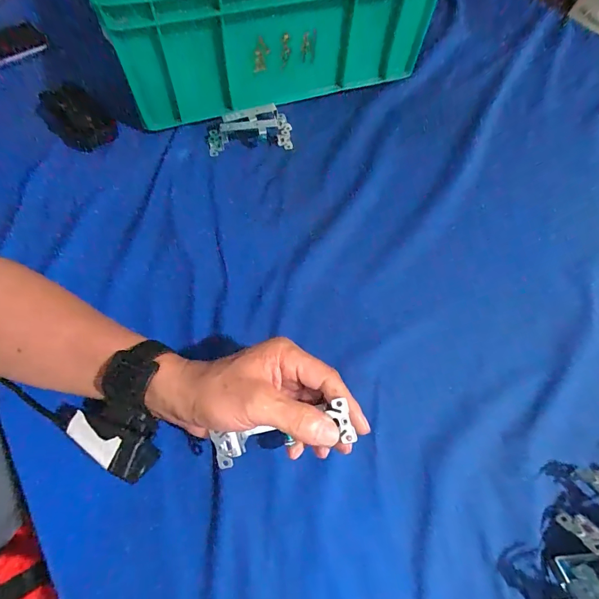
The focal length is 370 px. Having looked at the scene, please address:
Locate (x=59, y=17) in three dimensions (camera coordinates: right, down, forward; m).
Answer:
(-0.419, -0.492, 0.642)

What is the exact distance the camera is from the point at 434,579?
0.279 meters

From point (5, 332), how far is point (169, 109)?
35.7 cm

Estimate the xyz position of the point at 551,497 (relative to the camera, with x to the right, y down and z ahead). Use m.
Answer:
(0.208, 0.163, 0.303)

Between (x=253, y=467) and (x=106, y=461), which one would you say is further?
(x=253, y=467)

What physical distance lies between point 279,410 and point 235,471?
105 millimetres

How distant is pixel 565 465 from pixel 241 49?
553 mm

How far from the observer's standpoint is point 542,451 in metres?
0.320

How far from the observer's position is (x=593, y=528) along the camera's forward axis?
0.275 meters

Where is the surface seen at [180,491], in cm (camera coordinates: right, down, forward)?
(-9.9, 16.1, 30.7)

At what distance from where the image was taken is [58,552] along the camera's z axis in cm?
28.5

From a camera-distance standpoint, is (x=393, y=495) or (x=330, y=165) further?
(x=330, y=165)

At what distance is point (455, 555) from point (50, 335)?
0.363 meters

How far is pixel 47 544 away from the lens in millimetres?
287

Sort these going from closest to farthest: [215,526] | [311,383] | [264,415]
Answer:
[264,415]
[311,383]
[215,526]

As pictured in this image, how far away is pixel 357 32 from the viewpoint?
46.4 cm

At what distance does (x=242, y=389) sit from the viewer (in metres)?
0.252

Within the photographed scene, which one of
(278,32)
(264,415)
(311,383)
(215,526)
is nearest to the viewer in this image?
(264,415)

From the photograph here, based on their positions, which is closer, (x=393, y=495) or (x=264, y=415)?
(x=264, y=415)

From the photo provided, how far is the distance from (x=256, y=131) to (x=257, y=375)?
1.096 ft

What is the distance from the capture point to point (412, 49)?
519mm

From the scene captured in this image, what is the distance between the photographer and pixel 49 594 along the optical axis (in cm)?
43.5

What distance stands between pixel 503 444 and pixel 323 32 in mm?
497
